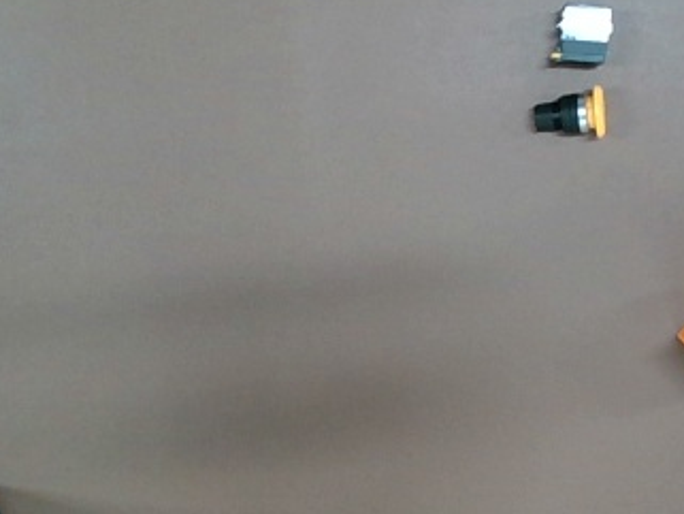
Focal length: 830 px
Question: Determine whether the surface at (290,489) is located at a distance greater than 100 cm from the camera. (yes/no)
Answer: No

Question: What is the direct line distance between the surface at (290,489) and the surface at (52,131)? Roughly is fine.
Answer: 34 cm

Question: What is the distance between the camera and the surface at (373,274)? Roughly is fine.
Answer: 65 cm

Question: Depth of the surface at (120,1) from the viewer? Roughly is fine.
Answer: 65 cm

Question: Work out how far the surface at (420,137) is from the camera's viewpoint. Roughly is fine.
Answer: 63 cm

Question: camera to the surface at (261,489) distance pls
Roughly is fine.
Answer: 70 cm

